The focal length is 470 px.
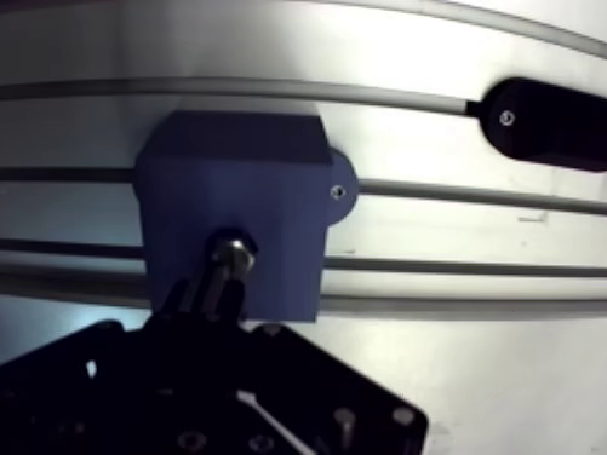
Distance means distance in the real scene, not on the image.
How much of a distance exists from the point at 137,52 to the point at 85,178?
8.1 centimetres

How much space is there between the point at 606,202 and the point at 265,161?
23.8 centimetres

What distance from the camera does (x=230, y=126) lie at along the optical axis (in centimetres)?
20.2

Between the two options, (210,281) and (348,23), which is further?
(348,23)

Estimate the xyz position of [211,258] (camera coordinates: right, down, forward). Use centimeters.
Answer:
(-3.5, 1.2, 17.6)

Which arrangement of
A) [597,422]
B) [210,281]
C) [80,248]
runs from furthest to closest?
[597,422] > [80,248] > [210,281]

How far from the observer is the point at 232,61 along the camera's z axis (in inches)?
8.42

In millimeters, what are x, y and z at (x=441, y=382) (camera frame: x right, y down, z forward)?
(100, 111, 310)

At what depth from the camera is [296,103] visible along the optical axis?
226 mm

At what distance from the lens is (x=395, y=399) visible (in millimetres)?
101

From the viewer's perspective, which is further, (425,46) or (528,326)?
(528,326)

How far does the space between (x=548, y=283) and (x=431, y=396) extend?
0.118 m

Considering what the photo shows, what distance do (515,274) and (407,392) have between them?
0.114 m

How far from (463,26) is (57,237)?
259 mm

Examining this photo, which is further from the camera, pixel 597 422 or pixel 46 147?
pixel 597 422

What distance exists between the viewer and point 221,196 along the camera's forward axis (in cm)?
17.2

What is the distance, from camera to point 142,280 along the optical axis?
27.6 centimetres

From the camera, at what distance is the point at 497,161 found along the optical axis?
0.243 metres

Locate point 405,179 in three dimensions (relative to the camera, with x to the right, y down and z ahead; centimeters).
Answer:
(5.5, -2.6, 24.7)

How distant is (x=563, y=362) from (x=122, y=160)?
0.340 metres

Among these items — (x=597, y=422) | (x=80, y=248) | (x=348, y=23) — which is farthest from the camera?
(x=597, y=422)

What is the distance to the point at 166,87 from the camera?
0.224m

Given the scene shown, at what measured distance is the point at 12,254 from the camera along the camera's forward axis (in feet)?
0.861
